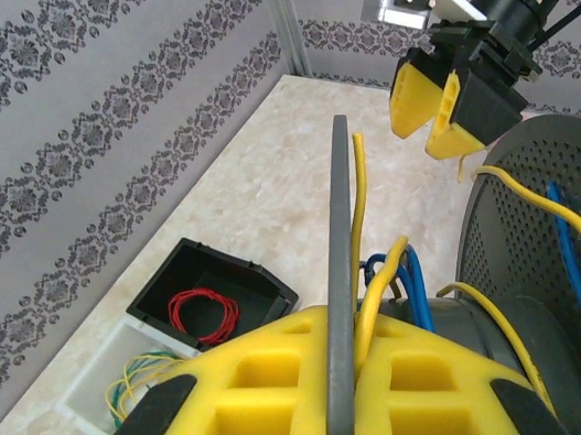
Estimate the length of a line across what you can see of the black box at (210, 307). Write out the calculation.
Physical size ≈ 11.8 cm
Edge pixels: (189, 345), (238, 259)
Size in the image = √((238 - 189)² + (345 - 259)²) = 99 px
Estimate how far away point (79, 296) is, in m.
0.631
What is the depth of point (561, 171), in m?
0.130
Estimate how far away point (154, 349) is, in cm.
56.6
